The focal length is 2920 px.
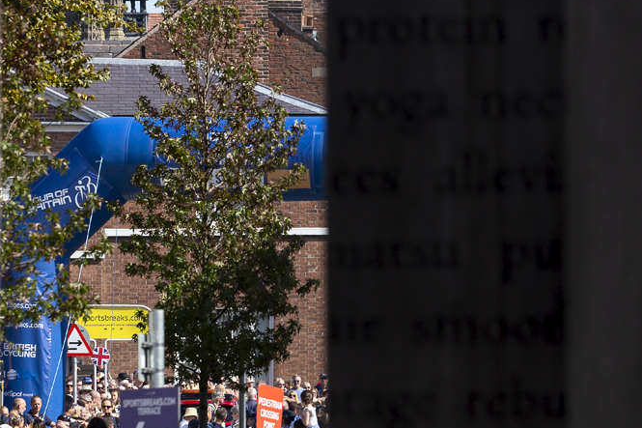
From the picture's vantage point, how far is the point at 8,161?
96.7 feet

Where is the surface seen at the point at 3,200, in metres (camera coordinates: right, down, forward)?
(-3.33, -0.14, 30.65)

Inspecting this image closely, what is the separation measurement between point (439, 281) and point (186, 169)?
43.0 m

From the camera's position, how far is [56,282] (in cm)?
3280

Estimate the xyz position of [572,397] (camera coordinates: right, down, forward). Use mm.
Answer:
(335, 245, 3900)

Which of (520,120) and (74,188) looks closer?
(520,120)

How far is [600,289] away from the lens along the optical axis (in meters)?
3.84

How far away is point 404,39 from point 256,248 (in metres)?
41.2

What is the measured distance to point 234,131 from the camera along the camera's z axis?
47.7 meters

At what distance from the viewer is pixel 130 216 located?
45145 mm

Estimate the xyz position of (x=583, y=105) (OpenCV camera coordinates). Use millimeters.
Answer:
(349, -144, 3883)

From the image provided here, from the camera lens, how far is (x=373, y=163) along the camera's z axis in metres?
4.12

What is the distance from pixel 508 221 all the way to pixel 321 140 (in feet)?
164

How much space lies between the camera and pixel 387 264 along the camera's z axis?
4.10 metres

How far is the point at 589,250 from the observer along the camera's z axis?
12.7ft

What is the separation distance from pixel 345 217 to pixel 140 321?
1740 inches

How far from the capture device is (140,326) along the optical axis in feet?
155

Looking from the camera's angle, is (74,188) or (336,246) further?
(74,188)

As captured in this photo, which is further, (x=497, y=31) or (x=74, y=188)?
(x=74, y=188)

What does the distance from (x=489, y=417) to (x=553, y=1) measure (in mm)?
592

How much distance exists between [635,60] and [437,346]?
54cm
